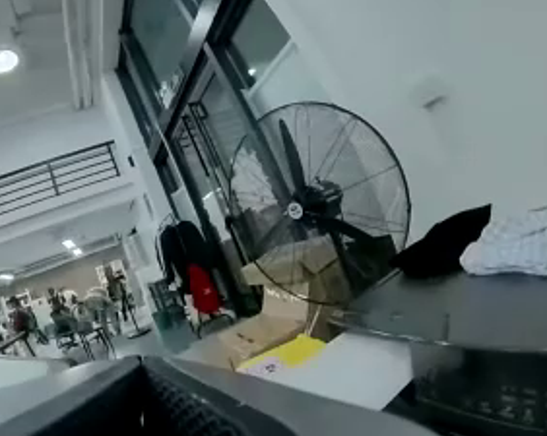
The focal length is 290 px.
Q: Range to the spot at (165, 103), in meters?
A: 3.229
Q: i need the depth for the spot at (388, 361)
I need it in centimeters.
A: 45.8
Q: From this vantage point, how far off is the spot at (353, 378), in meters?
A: 0.448
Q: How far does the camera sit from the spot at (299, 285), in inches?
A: 64.1
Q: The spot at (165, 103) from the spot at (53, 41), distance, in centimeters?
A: 279.6
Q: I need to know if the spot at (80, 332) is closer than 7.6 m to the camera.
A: yes
